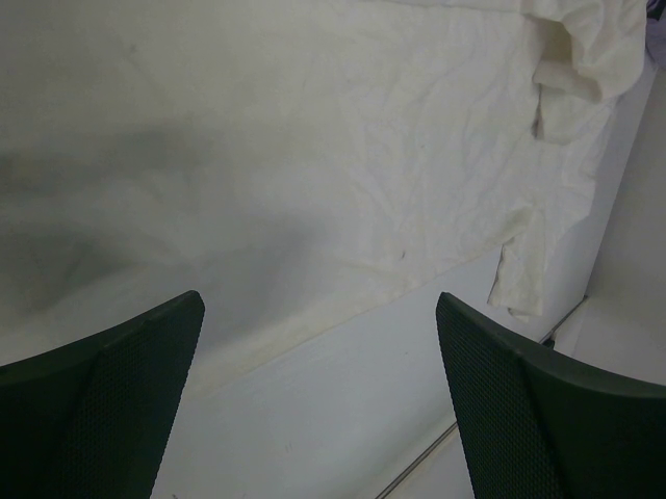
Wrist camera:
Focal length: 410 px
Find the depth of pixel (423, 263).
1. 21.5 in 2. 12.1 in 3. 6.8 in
2
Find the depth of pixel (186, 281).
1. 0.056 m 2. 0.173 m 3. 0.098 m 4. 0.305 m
2
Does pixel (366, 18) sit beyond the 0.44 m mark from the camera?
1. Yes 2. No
2
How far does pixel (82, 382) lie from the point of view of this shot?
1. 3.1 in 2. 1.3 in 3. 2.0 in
1
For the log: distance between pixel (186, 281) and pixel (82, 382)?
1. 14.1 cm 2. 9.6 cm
2
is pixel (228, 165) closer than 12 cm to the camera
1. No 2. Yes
1
